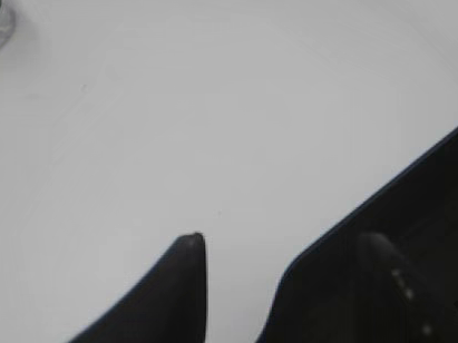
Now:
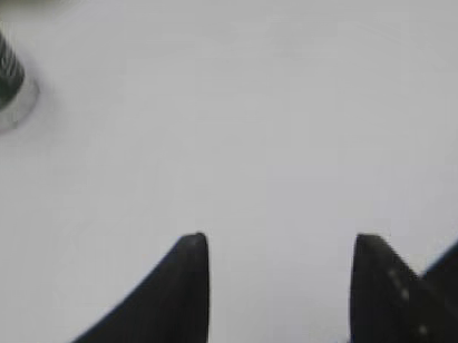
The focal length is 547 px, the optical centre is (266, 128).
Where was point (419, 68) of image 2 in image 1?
[390, 7]
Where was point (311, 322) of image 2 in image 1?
[280, 235]
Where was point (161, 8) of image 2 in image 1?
out of view
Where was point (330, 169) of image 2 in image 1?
[302, 99]
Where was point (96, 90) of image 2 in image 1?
[73, 23]
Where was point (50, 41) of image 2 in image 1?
out of view
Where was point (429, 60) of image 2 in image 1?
[400, 0]
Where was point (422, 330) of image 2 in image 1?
on the gripper
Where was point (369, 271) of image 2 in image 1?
on the gripper
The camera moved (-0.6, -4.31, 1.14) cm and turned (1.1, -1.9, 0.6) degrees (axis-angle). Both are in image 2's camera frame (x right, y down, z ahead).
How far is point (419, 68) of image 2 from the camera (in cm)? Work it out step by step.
Match in image 1: (390, 7)
Lens distortion: small
Corrected for the turn = (390, 7) rotated by (-1.1, 1.9, -0.6) degrees = (407, 16)
Disparity in y = 16 - 68 = -52 px
Pixels from centre = 16 - 128 = -112 px
Depth = (focal length * move down - pixels from centre * move ahead) / disparity = (547 * (-4.31) - (-112) * 1.14) / (-52) = (-2357.57 - (-127.68)) / (-52) = -2229.89 / (-52) = 42.9 cm
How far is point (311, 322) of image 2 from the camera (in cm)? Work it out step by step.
Match in image 1: (280, 235)
Lens distortion: small
Corrected for the turn = (280, 235) rotated by (-1.1, 1.9, -0.6) degrees = (299, 246)
Disparity in y = 246 - 322 = -76 px
Pixels from centre = 246 - 128 = 118 px
Depth = (focal length * move down - pixels from centre * move ahead) / disparity = (547 * (-4.31) - 118 * 1.14) / (-76) = (-2357.57 - 134.52) / (-76) = -2492.09 / (-76) = 32.8 cm
